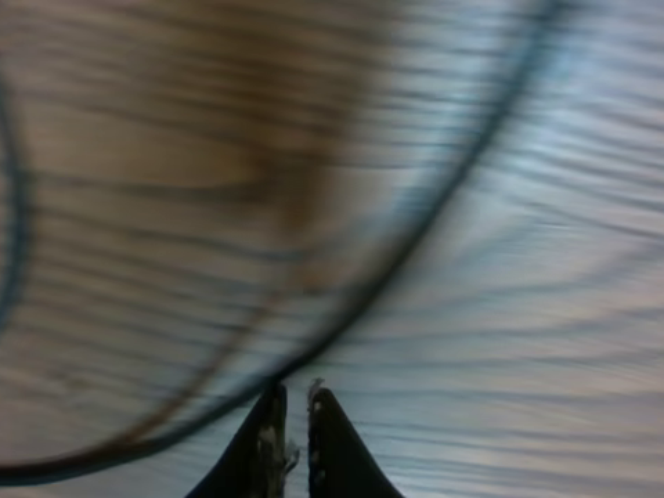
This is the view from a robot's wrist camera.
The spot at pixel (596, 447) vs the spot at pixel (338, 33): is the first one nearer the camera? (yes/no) no
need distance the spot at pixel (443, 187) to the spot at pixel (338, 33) 1.7in
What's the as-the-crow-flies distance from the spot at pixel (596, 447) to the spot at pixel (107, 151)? 6.1in
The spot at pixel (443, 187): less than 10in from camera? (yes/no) yes
